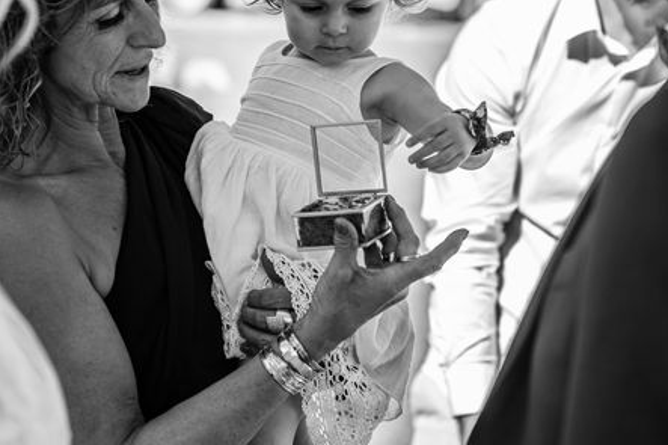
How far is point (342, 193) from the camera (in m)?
2.70
